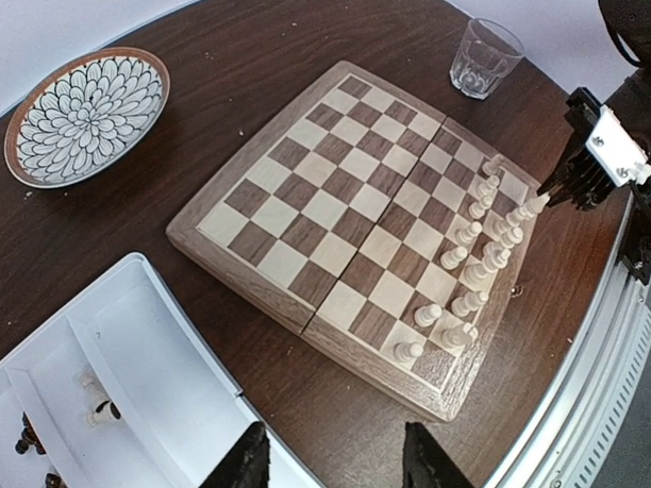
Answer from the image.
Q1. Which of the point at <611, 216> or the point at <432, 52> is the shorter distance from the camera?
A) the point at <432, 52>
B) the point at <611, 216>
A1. B

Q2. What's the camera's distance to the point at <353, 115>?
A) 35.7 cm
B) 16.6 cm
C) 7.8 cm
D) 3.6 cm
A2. A

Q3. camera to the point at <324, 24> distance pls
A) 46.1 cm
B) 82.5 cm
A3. A

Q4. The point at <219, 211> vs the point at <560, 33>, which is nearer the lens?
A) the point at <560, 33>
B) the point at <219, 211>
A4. B

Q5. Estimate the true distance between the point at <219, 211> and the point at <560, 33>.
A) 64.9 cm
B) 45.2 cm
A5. A

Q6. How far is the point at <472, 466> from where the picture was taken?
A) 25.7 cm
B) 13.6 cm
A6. A

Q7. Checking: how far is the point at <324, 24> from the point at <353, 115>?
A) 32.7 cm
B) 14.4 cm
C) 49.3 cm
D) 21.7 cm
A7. D

